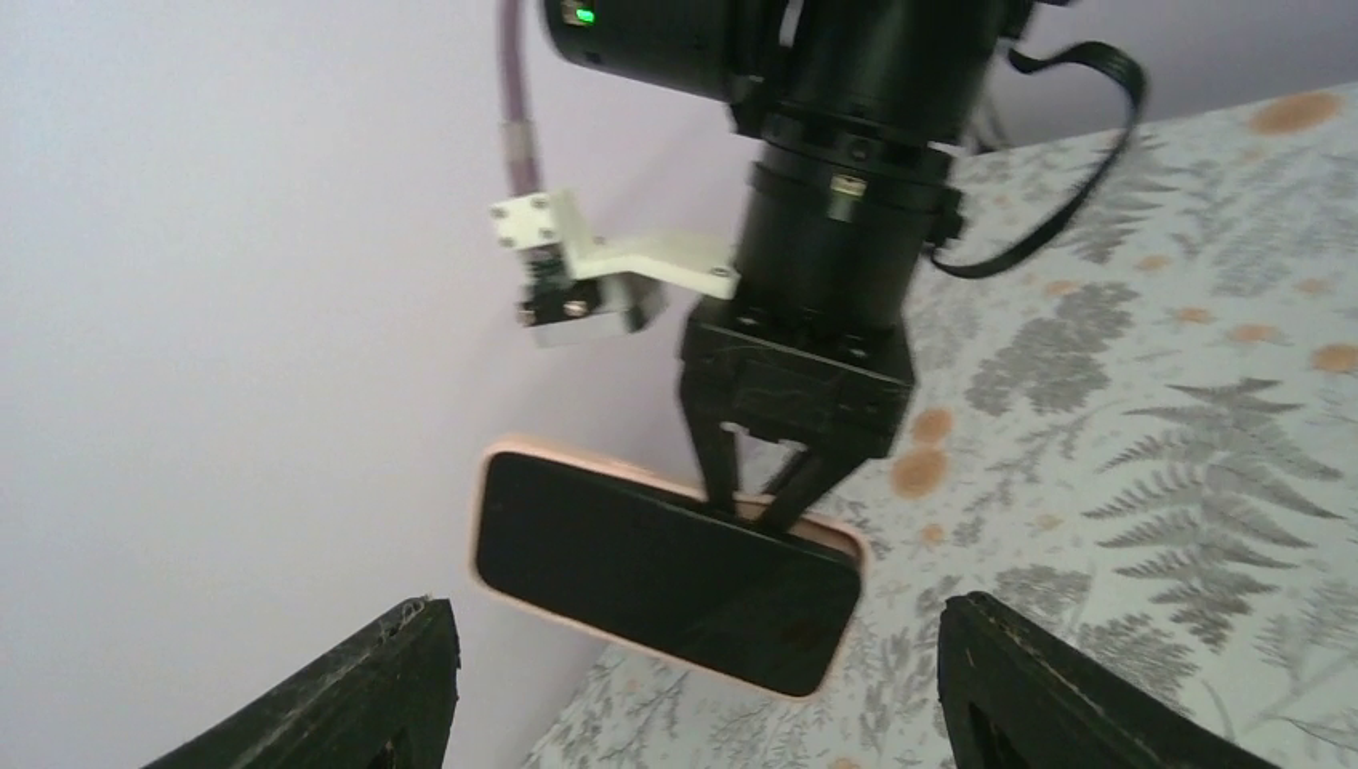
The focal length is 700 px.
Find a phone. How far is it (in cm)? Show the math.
Pixel: (606, 551)
Edge pixels: (476, 501), (849, 622)
Apparent size = sqrt((849 - 476)^2 + (622 - 501)^2) = 392 px
True size ≈ 14.9 cm
Distance from the camera = focal length * true size / apparent size = 700 * 14.9 / 392 = 26.6 cm
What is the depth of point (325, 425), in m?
0.41
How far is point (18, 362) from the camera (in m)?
0.33
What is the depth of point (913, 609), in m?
0.40
